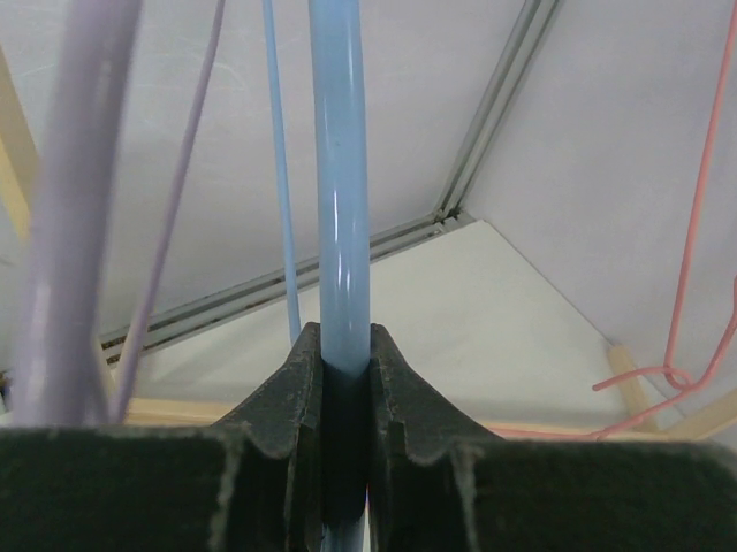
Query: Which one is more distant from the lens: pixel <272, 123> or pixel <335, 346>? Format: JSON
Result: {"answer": "pixel <272, 123>"}
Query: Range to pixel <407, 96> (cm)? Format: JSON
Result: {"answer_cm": 59}
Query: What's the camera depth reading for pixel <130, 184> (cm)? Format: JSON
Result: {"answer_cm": 45}
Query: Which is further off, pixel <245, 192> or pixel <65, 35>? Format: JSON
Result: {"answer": "pixel <245, 192>"}
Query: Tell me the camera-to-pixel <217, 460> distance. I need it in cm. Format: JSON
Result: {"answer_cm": 3}
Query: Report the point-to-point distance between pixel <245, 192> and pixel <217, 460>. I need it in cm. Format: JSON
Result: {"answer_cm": 54}
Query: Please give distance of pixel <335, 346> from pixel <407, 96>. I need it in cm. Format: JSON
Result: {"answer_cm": 54}
